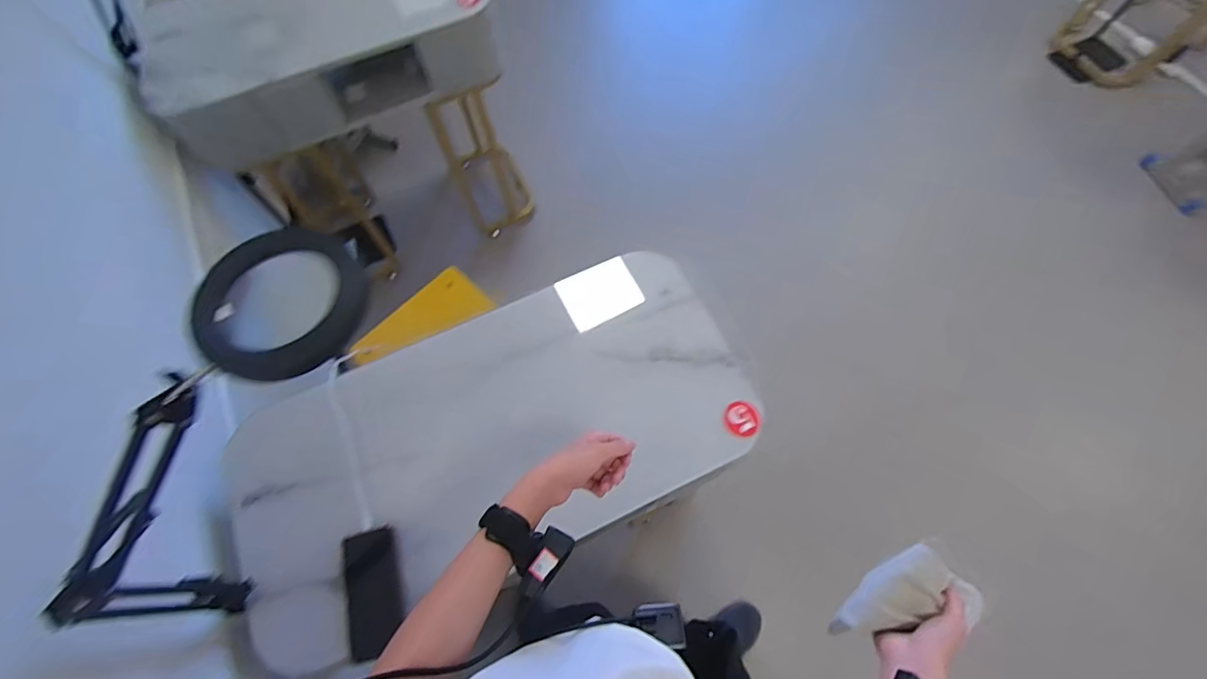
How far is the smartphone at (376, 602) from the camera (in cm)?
72.6
